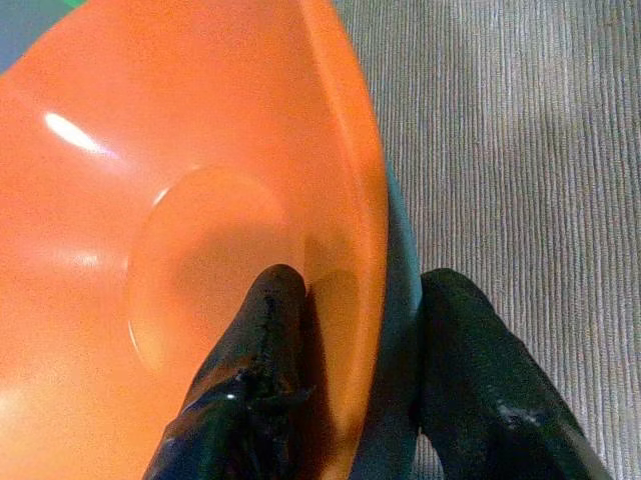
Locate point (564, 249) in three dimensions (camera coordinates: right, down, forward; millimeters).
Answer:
(69, 4, 115)

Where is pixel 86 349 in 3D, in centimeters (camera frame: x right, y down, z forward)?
(-9.7, 4.7, 16.6)

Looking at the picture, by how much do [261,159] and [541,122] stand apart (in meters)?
0.089

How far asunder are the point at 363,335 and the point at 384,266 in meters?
0.012

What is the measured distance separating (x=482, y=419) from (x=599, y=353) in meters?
0.065

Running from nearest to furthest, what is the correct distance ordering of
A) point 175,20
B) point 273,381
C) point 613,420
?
point 273,381 → point 613,420 → point 175,20

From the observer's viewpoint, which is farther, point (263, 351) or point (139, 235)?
point (139, 235)

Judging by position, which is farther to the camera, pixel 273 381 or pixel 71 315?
pixel 71 315

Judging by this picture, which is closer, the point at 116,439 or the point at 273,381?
the point at 273,381

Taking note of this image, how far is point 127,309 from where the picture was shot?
0.166 meters

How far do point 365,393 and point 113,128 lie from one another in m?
0.150

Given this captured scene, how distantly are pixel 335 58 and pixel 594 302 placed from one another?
93 millimetres

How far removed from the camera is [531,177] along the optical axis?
0.124 m

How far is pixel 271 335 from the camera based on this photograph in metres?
0.071

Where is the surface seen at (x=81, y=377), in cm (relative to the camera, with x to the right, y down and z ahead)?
(-9.8, 5.7, 16.4)

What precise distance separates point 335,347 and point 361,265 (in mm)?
17

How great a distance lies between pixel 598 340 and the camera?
106 mm

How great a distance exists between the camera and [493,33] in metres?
0.141

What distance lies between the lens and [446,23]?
15.0cm

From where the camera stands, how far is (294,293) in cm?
8.5

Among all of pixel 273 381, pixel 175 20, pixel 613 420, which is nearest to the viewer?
pixel 273 381

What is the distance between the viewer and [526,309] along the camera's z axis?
116 mm

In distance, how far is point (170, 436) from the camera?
0.059 metres
